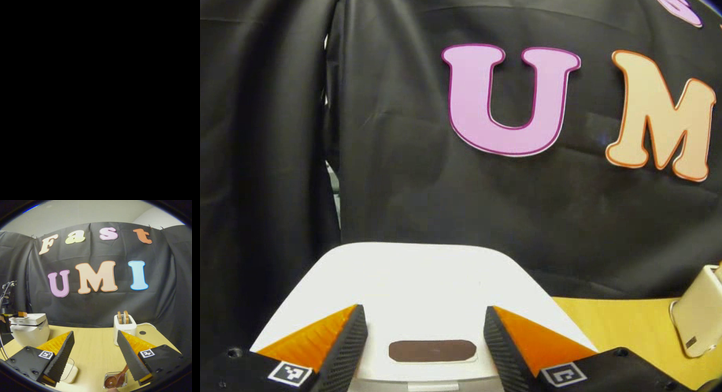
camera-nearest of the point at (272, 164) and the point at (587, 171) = The point at (272, 164)
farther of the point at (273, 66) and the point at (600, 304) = The point at (600, 304)
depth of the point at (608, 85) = 414 mm
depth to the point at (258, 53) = 285 mm
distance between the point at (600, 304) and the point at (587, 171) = 333 mm
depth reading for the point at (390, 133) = 562 mm
